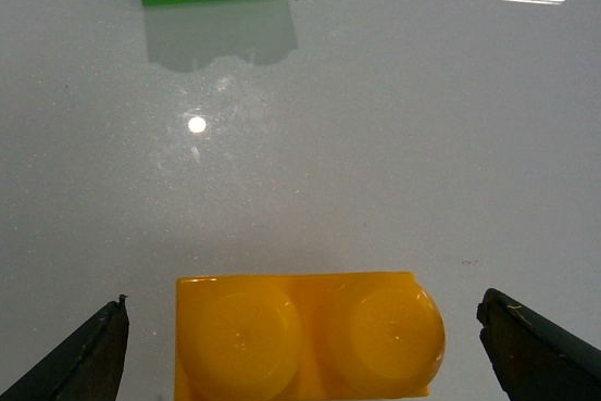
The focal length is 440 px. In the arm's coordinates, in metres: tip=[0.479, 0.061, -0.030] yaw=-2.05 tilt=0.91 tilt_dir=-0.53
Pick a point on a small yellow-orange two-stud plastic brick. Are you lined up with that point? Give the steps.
Small yellow-orange two-stud plastic brick: at (308, 341)
Going straight down, the gripper lands at: (291, 294)
Error right in the image ≈ 0.003 m
Error up in the image ≈ -0.011 m
Image right, in the arm's axes = (cos(yaw), sin(yaw)) = (cos(-2.05), sin(-2.05)) = (-0.461, -0.887)
Image up, in the arm's axes = (-sin(yaw), cos(yaw)) = (0.887, -0.461)
Move = error right × image right + error up × image up = 0.003 × (-0.461, -0.887) + (-0.011) × (0.887, -0.461) = (-0.011, 0.002) m
New position = tip + move = (0.479, 0.061) + (-0.011, 0.002) = (0.468, 0.063) m
Length of the move = √((-0.011)² + 0.002²) = 0.011 m
Lined up (within 0.02 m)? 0.011 < 0.02, so yes
